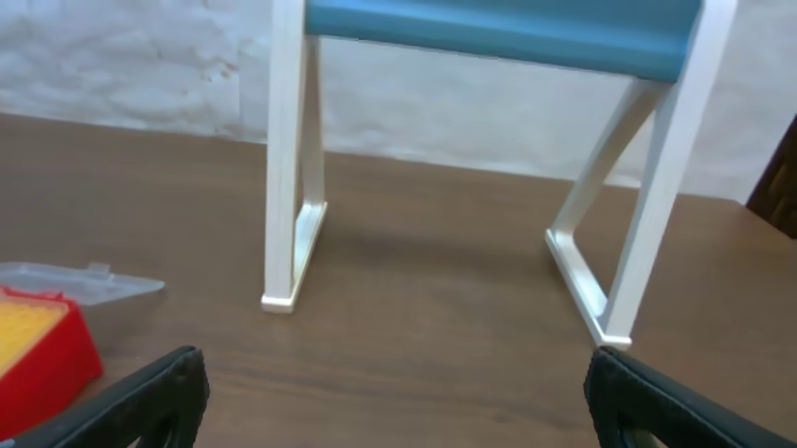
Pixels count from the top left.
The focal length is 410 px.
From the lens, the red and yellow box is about 229 mm away.
